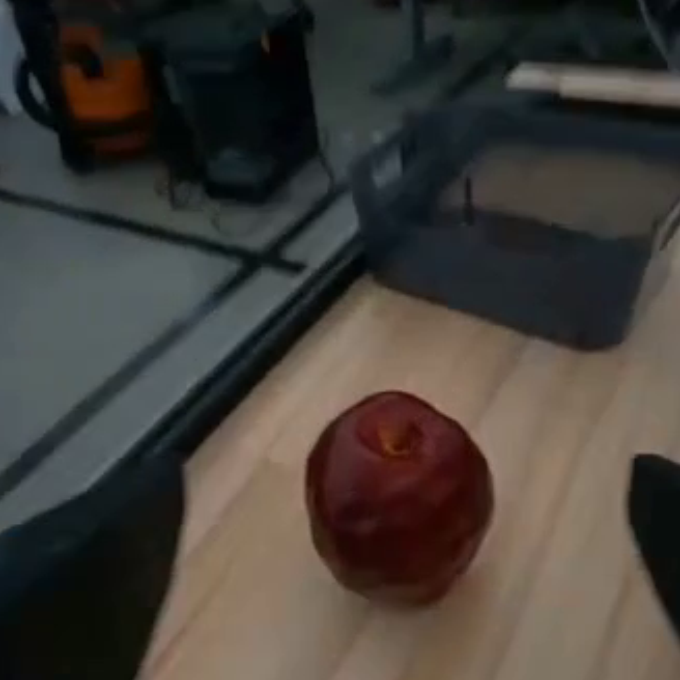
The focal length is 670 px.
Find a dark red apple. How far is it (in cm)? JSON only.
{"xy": [401, 502], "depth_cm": 23.0}
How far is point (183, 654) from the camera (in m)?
0.280
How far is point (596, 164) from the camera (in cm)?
45.8
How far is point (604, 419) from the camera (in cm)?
35.0
